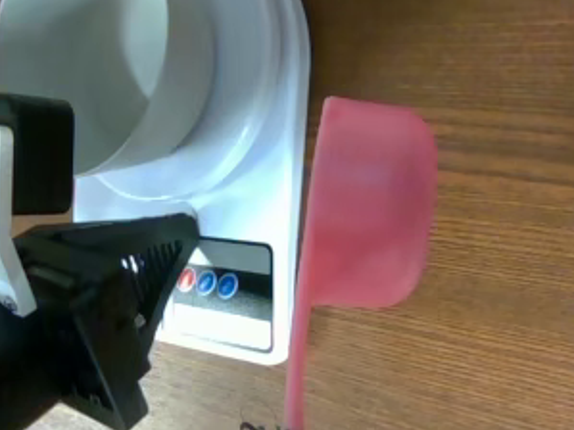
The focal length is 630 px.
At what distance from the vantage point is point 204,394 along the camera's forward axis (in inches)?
13.87

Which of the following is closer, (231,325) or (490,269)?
(490,269)

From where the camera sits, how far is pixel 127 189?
0.337 metres

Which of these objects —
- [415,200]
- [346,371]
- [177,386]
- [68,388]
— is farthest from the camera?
[177,386]

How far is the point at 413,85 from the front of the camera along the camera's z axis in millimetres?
290

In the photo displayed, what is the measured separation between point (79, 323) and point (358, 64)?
17.6 centimetres

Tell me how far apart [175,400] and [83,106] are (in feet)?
0.571

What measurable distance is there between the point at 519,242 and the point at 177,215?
162 mm

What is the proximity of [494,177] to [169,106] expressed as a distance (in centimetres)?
14.4

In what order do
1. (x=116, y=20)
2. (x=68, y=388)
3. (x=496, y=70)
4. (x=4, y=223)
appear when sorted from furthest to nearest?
1. (x=116, y=20)
2. (x=496, y=70)
3. (x=68, y=388)
4. (x=4, y=223)

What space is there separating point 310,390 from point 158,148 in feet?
0.464

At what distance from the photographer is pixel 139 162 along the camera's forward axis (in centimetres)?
29.6

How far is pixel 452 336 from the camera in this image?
27.6 cm

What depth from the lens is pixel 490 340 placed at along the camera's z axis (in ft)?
0.872

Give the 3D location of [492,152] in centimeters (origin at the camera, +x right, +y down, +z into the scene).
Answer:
(8.9, -2.7, 26.9)

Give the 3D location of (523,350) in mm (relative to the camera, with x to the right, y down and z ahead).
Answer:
(100, 58, 259)

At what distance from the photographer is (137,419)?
24.7cm

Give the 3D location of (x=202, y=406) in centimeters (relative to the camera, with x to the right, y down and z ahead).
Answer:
(-4.8, 10.9, 35.3)

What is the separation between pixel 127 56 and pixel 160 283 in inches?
4.81

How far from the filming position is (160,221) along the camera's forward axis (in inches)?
11.93

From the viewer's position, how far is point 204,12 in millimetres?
298

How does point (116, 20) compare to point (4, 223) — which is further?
point (116, 20)

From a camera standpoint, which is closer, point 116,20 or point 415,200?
point 415,200
